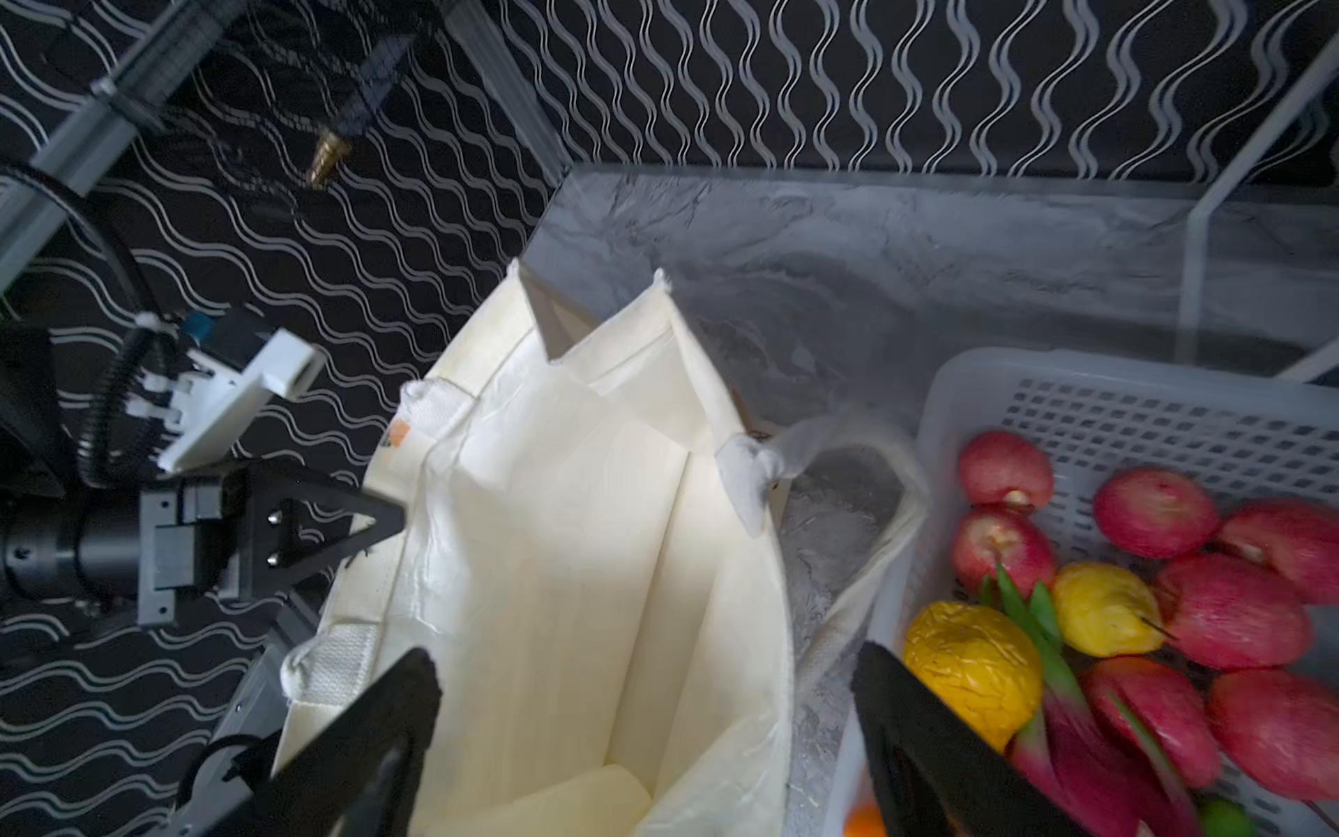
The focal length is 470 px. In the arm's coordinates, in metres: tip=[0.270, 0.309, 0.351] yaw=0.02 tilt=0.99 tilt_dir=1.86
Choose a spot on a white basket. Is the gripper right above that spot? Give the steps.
White basket: at (1113, 413)
Going straight down, the gripper lands at: (802, 662)
Gap right in the image ≈ 0.223 m
Gap up in the image ≈ 0.135 m
Image right, in the arm's axes = (cos(yaw), sin(yaw)) = (cos(0.02), sin(0.02)) = (1.000, 0.020)
Image up, in the arm's axes = (-sin(yaw), cos(yaw)) = (-0.020, 1.000)
Move = gap right × image right + gap up × image up = 0.223 × (1.000, 0.020) + 0.135 × (-0.020, 1.000) = (0.220, 0.139) m
Goal = tip + move = (0.270, 0.309) + (0.220, 0.139) = (0.490, 0.448) m
Length of the move = √(0.220² + 0.139²) = 0.260 m
Lined up (within 0.02 m)? 0.260 ≥ 0.02, so no
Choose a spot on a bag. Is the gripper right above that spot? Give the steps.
Bag: at (579, 573)
Going straight down, the gripper lands at: (802, 662)
Gap right in the image ≈ -0.155 m
Gap up in the image ≈ 0.060 m
Image right, in the arm's axes = (cos(yaw), sin(yaw)) = (cos(0.02), sin(0.02)) = (1.000, 0.020)
Image up, in the arm's axes = (-sin(yaw), cos(yaw)) = (-0.020, 1.000)
Move = gap right × image right + gap up × image up = -0.155 × (1.000, 0.020) + 0.060 × (-0.020, 1.000) = (-0.156, 0.057) m
Goal = tip + move = (0.270, 0.309) + (-0.156, 0.057) = (0.114, 0.366) m
Length of the move = √((-0.156)² + 0.057²) = 0.166 m
Lined up (within 0.02 m)? 0.166 ≥ 0.02, so no
